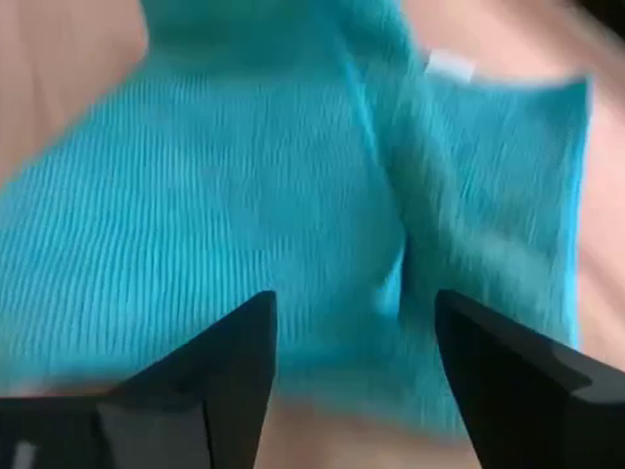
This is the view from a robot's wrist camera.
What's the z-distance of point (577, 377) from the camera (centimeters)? That's 6.2 centimeters.
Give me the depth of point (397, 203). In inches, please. I'd say 5.5 inches.
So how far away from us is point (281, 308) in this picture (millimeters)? About 126 millimeters from the camera.
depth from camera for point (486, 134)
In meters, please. Roughly 0.156 meters.
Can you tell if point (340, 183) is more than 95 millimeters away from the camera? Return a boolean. True
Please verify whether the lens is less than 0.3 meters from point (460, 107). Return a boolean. True
